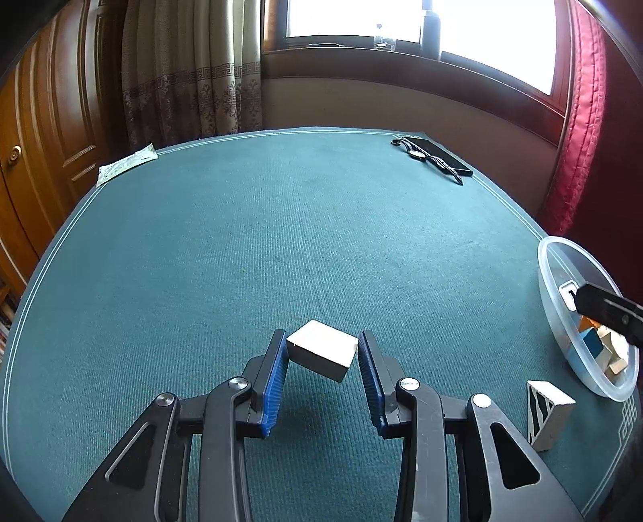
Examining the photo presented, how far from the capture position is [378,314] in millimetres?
167

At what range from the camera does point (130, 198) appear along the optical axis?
0.271 metres

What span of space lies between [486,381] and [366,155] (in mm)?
363

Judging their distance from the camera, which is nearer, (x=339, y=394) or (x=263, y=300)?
(x=339, y=394)

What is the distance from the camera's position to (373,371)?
0.088m

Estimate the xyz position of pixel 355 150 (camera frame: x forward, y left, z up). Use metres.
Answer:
(0.383, -0.059, 0.206)

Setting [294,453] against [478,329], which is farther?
[478,329]

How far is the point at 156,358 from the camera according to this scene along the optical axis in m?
0.131

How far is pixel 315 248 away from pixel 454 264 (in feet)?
0.426

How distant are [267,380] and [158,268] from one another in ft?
0.552

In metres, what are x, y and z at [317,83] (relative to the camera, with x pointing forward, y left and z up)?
(0.633, 0.012, 0.609)

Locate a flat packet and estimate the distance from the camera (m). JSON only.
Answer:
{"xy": [127, 165], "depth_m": 0.351}

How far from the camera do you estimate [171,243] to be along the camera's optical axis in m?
0.207

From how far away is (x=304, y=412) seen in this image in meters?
0.120

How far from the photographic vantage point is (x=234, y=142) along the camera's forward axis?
0.404m

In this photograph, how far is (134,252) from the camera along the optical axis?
0.196 m

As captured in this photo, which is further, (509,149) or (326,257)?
(509,149)

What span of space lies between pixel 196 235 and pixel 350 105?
2.258ft
